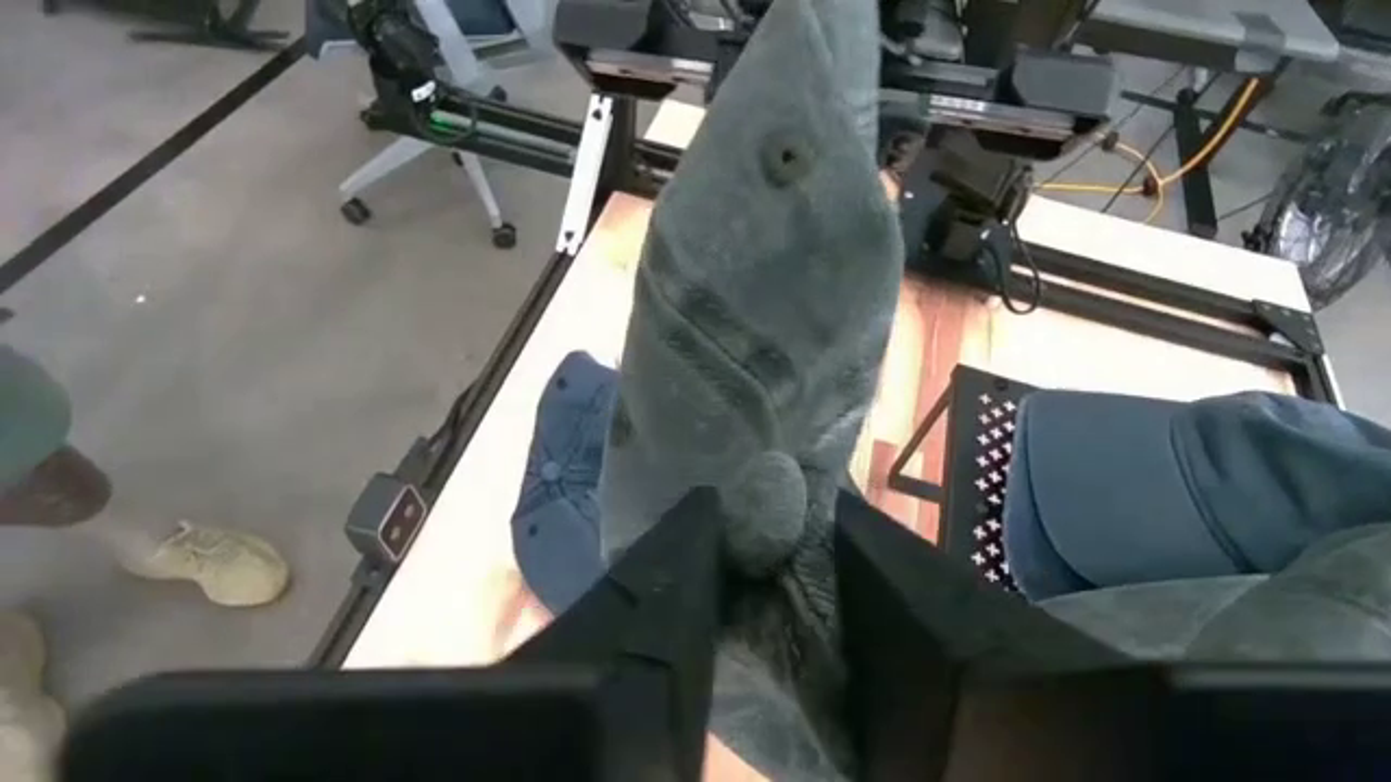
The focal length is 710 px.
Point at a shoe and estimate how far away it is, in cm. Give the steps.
Position in the image: (224, 561)
Endpoints: (202, 588), (213, 528)
Size in pixels = √((213 − 202)² + (588 − 528)²) = 61 px
Real size ≈ 10.2 cm
Distance from the camera = focal length × real size ÷ size in pixels = 710 × 10.2 ÷ 61 = 118.7 cm
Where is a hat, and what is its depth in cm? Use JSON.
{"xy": [1161, 489], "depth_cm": 35.0}
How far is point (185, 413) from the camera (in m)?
1.562
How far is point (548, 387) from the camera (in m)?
0.569
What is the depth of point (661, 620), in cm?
6.5
